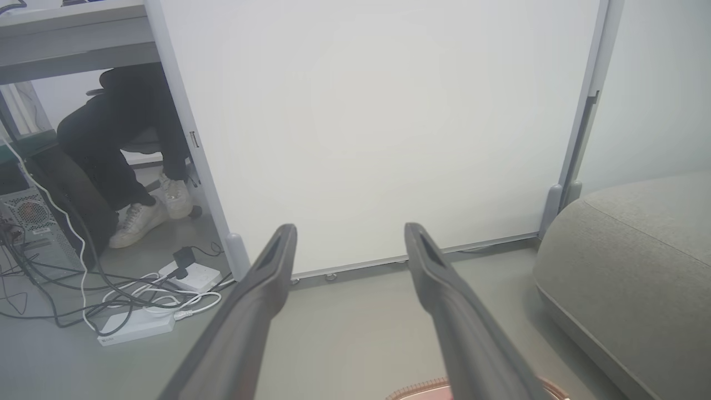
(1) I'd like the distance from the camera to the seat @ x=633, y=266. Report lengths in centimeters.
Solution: approximately 41.4 centimeters
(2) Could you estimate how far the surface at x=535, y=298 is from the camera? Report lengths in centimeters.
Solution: approximately 74.7 centimeters
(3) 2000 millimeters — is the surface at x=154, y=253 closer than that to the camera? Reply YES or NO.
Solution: YES
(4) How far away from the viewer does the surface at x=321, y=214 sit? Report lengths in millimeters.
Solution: approximately 721 millimeters
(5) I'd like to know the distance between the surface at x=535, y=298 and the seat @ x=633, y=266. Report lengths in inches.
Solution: approximately 14.6 inches
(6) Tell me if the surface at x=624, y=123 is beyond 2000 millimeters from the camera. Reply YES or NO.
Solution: NO
